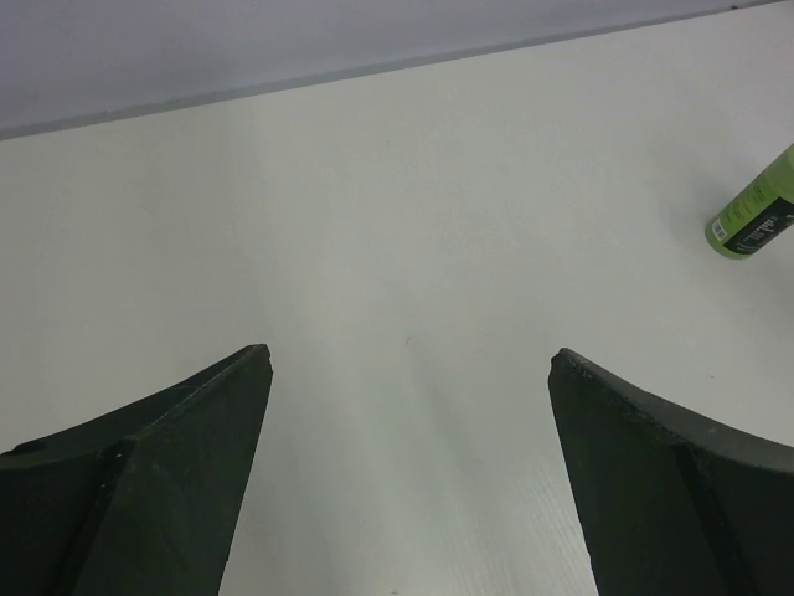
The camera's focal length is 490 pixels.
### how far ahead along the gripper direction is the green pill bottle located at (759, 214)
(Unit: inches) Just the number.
9.7

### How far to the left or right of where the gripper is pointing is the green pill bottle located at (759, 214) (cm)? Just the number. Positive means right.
30.7

